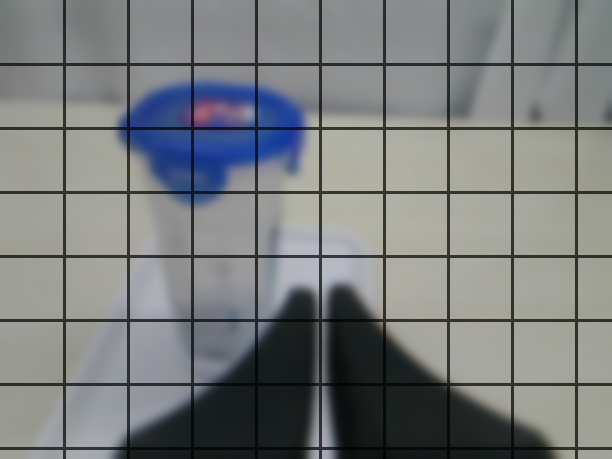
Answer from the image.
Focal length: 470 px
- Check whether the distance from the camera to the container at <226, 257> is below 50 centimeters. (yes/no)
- Yes
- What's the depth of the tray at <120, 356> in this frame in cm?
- 32.8 centimeters
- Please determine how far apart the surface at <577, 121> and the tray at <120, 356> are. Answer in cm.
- 72.4 centimeters
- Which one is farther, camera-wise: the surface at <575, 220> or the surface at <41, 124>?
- The surface at <41, 124>
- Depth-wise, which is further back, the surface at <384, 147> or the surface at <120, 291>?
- The surface at <384, 147>
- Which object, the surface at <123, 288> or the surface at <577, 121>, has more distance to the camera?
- The surface at <577, 121>
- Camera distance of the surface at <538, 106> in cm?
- 72.1 centimeters
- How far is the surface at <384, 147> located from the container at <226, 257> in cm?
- 42.9 centimeters
